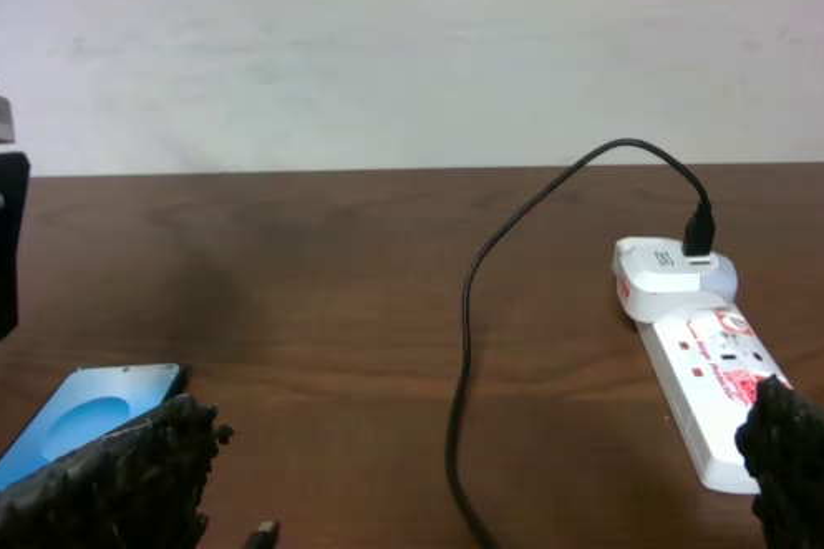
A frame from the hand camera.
If the camera stays put, does the phone need to go right or left to end up horizontally centred?
right
Getting the white adapter to the phone means moving it which way on screen, right or left?
left
Does moving the gripper forward 36 centimetres result in the fingertips passing the white adapter? Reply YES or NO.
YES
